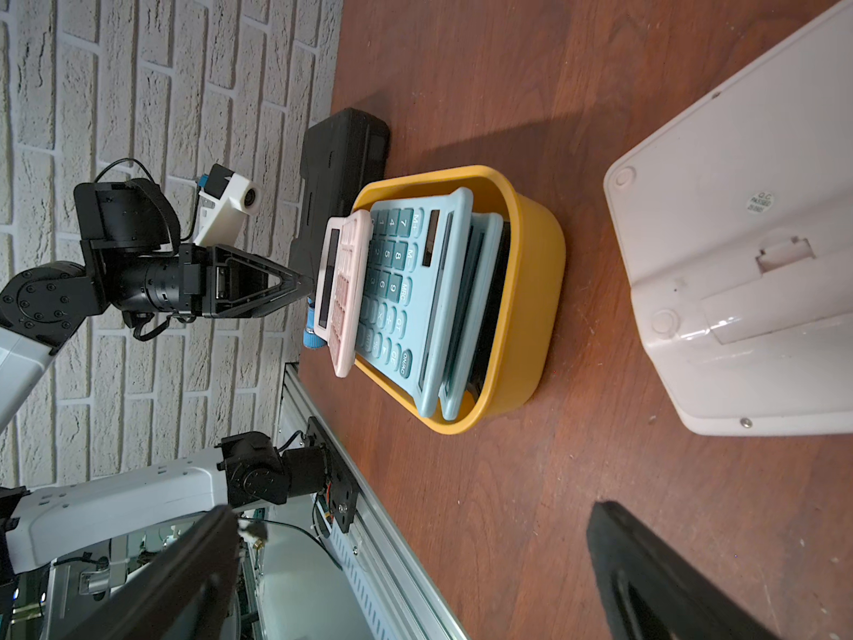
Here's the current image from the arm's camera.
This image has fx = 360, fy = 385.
Robot, how far forward along the gripper's pointing direction is the white calculator @ (785, 253) from your fingertips in metres? A rough figure will do.
=> 0.08 m.
Is the white calculator @ (785, 253) on the left or right of the gripper as seen in the photo?
=> Right.
How far should the fingers shift up or down, in the wrist frame, to be in line with the white calculator @ (785, 253) in metres? A rough figure will do.
=> 0.04 m up.
